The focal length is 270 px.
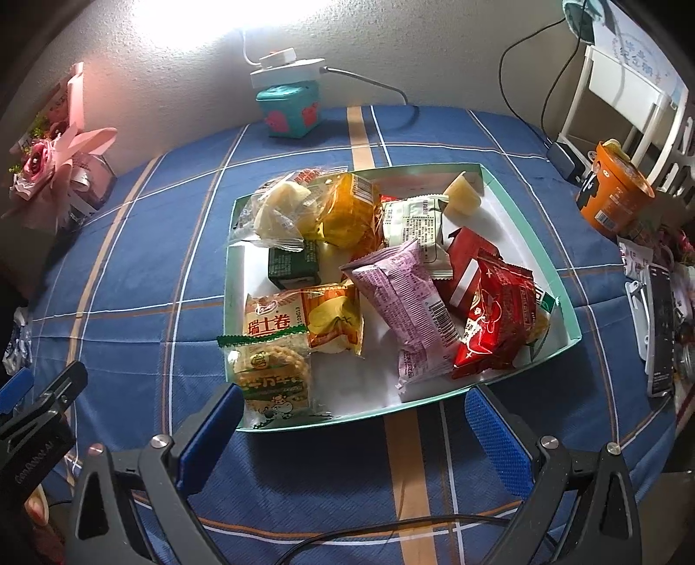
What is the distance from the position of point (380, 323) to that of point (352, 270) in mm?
54

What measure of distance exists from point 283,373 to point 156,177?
1.564ft

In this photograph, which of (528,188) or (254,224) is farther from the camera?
(528,188)

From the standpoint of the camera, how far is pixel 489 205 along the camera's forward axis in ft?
0.895

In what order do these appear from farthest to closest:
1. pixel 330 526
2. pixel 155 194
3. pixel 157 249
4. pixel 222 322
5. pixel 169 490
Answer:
pixel 155 194, pixel 157 249, pixel 222 322, pixel 330 526, pixel 169 490

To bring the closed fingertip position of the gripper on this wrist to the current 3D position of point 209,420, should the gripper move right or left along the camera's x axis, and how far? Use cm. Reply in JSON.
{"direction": "left", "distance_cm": 5.2}

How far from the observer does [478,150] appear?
329 mm

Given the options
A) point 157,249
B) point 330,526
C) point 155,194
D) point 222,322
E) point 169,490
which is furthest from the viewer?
point 155,194

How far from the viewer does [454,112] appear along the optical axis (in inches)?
15.37

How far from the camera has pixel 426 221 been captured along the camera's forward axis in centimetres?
21.6

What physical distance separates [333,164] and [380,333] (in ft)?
0.771

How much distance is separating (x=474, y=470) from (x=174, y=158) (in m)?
0.652

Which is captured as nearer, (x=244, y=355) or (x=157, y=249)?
(x=244, y=355)

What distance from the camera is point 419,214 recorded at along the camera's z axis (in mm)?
220

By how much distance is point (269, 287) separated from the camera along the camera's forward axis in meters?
0.240

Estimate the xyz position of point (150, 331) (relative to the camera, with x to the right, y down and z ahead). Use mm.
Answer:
(-219, 28, 229)

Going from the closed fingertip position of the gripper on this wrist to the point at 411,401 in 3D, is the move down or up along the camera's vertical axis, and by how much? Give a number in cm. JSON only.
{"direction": "down", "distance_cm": 3.6}

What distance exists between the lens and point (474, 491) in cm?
15.5

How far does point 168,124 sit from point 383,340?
58.1 cm

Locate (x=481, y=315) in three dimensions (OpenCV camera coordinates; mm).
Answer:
(92, 7, 174)

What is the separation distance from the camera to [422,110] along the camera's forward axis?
391mm

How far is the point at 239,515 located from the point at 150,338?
0.198m

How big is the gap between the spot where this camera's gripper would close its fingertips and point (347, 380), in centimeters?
7.5

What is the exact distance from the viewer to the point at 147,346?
8.72 inches

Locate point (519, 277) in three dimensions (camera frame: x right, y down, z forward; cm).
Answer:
(12.6, -2.1, 17.3)

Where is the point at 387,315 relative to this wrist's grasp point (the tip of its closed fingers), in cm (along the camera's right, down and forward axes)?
(2.3, -3.0, 5.1)

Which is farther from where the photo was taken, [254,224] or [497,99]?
[497,99]
